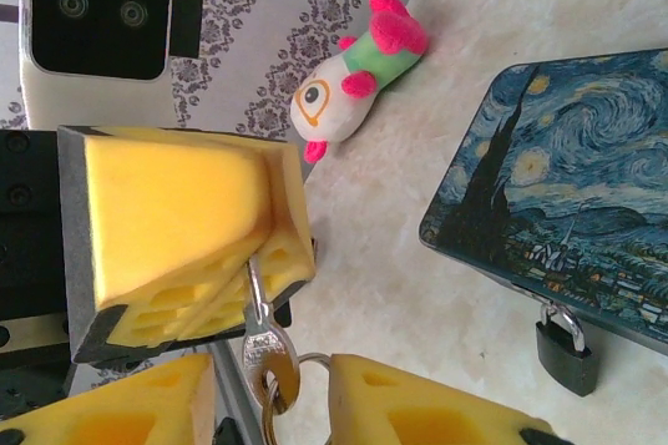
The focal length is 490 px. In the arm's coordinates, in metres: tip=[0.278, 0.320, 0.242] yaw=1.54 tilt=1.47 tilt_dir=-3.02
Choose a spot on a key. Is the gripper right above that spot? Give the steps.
Key: at (267, 349)
Spot straight below the gripper: (272, 378)
Error right in the picture ≈ -0.002 m
Error up in the picture ≈ 0.008 m
Picture right, in the arm's axes = (cos(yaw), sin(yaw)) = (cos(1.54), sin(1.54)) = (0.031, 1.000)
Picture up, in the arm's axes = (-sin(yaw), cos(yaw)) = (-1.000, 0.031)
Move = error right × picture right + error up × picture up = -0.002 × (0.031, 1.000) + 0.008 × (-1.000, 0.031) = (-0.008, -0.002) m
Target = tip + move = (0.278, 0.320) + (-0.008, -0.002) = (0.270, 0.318) m
Length of the move = √((-0.008)² + (-0.002)²) = 0.008 m
Lined up (within 0.02 m)? 0.008 < 0.02, so yes
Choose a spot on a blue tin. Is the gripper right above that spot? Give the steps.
Blue tin: at (568, 190)
Spot straight below the gripper: (272, 378)
Error right in the picture ≈ 0.038 m
Error up in the picture ≈ 0.137 m
Picture right, in the arm's axes = (cos(yaw), sin(yaw)) = (cos(1.54), sin(1.54)) = (0.031, 1.000)
Picture up, in the arm's axes = (-sin(yaw), cos(yaw)) = (-1.000, 0.031)
Move = error right × picture right + error up × picture up = 0.038 × (0.031, 1.000) + 0.137 × (-1.000, 0.031) = (-0.136, 0.042) m
Target = tip + move = (0.278, 0.320) + (-0.136, 0.042) = (0.142, 0.362) m
Length of the move = √((-0.136)² + 0.042²) = 0.142 m
Lined up (within 0.02 m)? 0.142 ≥ 0.02, so no
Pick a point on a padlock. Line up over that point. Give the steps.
Padlock: at (565, 349)
Spot straight below the gripper: (272, 378)
Error right in the picture ≈ -0.018 m (measured in the arm's xy plane; from this camera angle, the point appears right of the landing spot)
Error up in the picture ≈ 0.098 m
Picture right, in the arm's axes = (cos(yaw), sin(yaw)) = (cos(1.54), sin(1.54)) = (0.031, 1.000)
Picture up, in the arm's axes = (-sin(yaw), cos(yaw)) = (-1.000, 0.031)
Move = error right × picture right + error up × picture up = -0.018 × (0.031, 1.000) + 0.098 × (-1.000, 0.031) = (-0.099, -0.015) m
Target = tip + move = (0.278, 0.320) + (-0.099, -0.015) = (0.179, 0.305) m
Length of the move = √((-0.099)² + (-0.015)²) = 0.100 m
Lined up to begin with (within 0.02 m)? 0.100 ≥ 0.02, so no
